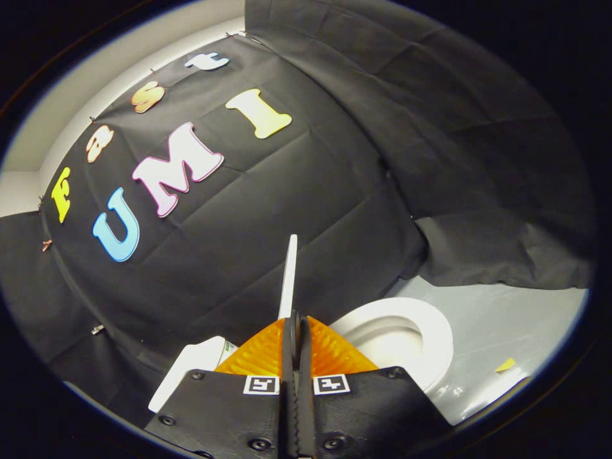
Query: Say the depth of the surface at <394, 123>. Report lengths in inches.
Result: 25.1in
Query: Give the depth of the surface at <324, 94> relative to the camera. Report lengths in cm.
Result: 68.6cm
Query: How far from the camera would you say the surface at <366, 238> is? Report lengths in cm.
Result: 73.7cm
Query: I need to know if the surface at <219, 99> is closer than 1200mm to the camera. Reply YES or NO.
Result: YES
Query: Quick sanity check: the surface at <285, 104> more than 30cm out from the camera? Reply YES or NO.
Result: YES
